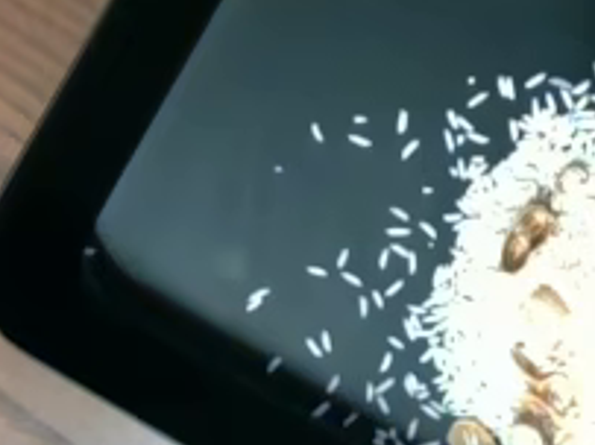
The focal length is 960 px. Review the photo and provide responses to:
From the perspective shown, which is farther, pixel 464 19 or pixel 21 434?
pixel 21 434

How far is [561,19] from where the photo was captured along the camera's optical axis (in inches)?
10.37

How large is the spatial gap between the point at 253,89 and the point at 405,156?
0.048 m

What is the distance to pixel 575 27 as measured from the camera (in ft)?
0.861

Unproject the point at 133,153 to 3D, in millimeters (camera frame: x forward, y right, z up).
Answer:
(294, -45, 20)

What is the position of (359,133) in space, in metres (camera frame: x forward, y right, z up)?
(0.279, 0.018, 0.026)

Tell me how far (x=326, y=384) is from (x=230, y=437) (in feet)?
0.102

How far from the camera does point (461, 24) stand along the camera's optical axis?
270 millimetres

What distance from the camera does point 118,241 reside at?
29.8cm

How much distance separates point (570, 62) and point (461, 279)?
0.230 feet

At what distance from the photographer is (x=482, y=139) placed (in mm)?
270

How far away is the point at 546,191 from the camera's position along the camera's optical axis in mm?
266

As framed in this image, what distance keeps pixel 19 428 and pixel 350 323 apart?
10.6cm

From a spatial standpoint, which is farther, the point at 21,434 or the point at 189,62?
the point at 21,434

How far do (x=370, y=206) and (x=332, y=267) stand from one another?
0.070ft

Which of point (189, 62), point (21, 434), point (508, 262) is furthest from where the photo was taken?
point (21, 434)

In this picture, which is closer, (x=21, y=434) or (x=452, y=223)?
(x=452, y=223)

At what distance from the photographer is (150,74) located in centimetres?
28.2

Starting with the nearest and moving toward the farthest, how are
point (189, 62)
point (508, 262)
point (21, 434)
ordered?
1. point (508, 262)
2. point (189, 62)
3. point (21, 434)

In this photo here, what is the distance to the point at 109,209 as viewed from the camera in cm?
29.8

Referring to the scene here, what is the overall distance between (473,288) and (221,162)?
8.2cm

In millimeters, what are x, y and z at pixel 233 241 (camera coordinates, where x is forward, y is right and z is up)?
(290, -17, -5)

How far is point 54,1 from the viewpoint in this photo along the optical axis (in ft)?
0.988
